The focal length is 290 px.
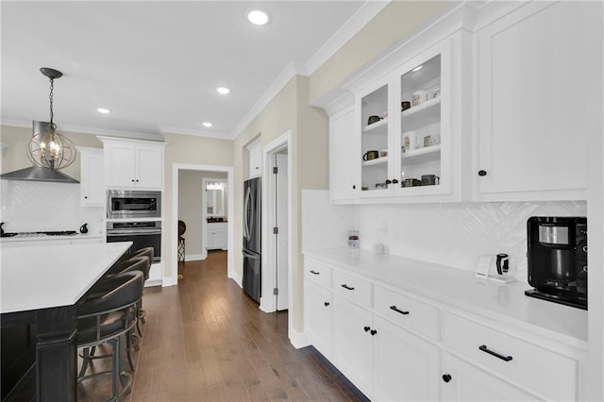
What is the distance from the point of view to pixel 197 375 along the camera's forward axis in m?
2.33

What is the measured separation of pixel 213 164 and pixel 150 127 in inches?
49.0

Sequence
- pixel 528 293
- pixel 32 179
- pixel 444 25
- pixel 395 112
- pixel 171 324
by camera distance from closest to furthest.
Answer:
1. pixel 528 293
2. pixel 444 25
3. pixel 395 112
4. pixel 171 324
5. pixel 32 179

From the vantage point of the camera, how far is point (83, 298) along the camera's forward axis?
5.70 ft

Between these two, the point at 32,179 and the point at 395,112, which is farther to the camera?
the point at 32,179

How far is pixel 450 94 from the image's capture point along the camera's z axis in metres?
1.59

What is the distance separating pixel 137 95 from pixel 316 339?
357 cm

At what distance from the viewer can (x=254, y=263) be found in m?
4.07

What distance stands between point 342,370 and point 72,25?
11.1 ft

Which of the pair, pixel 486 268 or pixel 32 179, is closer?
pixel 486 268

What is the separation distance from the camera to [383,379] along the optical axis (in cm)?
176

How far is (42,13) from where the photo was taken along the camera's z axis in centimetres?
210

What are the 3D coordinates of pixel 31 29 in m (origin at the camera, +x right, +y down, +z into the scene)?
(-2.16, -1.37, 2.29)

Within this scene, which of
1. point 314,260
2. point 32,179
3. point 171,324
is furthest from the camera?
point 32,179

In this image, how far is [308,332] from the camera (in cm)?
273

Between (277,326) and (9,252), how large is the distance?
2638mm

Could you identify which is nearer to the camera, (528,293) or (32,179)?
(528,293)

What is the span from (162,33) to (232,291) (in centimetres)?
365

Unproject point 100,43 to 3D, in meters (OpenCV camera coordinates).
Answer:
(-1.74, -1.36, 2.47)

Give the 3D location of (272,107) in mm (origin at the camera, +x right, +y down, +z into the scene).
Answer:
(-359, -1135, 3455)

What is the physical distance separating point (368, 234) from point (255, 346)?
5.11 feet

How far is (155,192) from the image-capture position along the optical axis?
194 inches

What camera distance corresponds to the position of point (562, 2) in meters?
1.24
